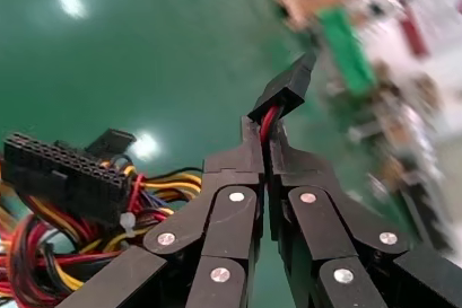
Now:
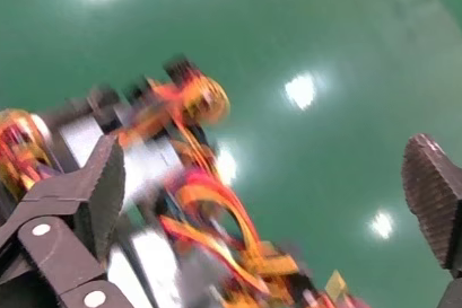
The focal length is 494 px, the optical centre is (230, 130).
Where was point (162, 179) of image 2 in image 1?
out of view
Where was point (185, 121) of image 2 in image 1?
out of view
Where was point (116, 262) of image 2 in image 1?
out of view
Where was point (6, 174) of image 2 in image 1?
out of view
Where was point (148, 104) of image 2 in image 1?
out of view
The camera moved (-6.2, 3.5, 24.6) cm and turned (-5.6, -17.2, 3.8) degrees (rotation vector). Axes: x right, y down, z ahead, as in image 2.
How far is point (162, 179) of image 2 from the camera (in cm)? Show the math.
In image 1: out of view, so can't triangulate
Depth by eye ≈ 37.1 cm
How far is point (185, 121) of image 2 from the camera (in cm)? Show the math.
In image 1: out of view, so can't triangulate
Depth by eye ≈ 41.8 cm
